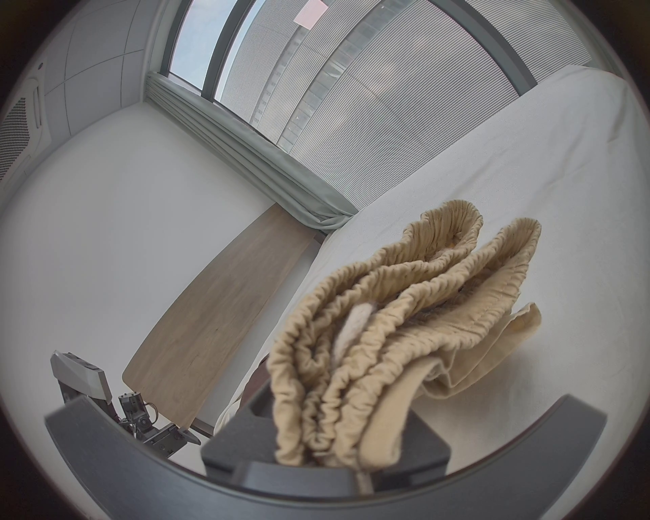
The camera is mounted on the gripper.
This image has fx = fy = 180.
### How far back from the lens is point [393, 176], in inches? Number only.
38.7

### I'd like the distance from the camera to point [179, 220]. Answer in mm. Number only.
867

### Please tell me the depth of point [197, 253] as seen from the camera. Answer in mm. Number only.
867

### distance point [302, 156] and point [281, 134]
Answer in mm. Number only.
223

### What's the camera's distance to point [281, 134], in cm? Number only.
105.8

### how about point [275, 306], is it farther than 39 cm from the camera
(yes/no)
Yes.

